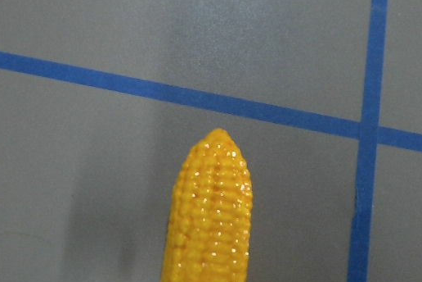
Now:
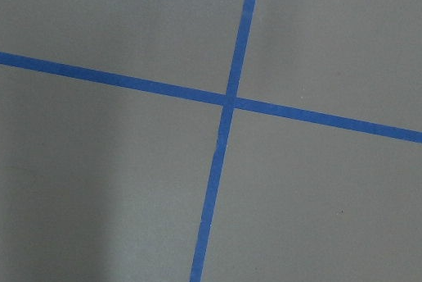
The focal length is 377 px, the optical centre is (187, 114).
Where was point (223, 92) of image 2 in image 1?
[358, 118]
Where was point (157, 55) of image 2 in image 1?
[252, 62]
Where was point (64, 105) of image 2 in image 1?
[109, 133]
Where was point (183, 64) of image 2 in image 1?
[292, 75]
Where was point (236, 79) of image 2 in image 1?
[375, 98]
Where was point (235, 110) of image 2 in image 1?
[379, 147]
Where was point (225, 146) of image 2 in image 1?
[368, 206]
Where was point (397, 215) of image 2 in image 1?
out of view
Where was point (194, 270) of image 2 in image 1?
out of view
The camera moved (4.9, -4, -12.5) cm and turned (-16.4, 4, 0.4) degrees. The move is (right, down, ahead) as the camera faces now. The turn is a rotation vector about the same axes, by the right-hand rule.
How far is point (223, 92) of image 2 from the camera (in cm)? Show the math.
In image 1: (358, 118)
Lens distortion: small
Without the rotation = (358, 118) rotated by (16.4, -4, -0.4) degrees = (333, 8)
Disparity in x = 333 - 223 = 110 px
Pixels from centre = 333 - 187 = 146 px
Depth = (focal length * move right - pixels from centre * move ahead) / disparity = (377 * 4.9 - 146 * (-12.5)) / 110 = (1847.3 - (-1825)) / 110 = 3672.3 / 110 = 33.4 cm
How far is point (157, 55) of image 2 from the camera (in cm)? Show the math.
In image 1: (252, 62)
Lens distortion: small
Without the rotation = (252, 62) rotated by (16.4, -4, -0.4) degrees = (229, -55)
Disparity in y = -55 - 55 = -110 px
Pixels from centre = -55 - 114 = -169 px
Depth = (focal length * move down - pixels from centre * move ahead) / disparity = (377 * (-4) - (-169) * (-12.5)) / (-110) = (-1508 - 2112.5) / (-110) = -3620.5 / (-110) = 32.9 cm
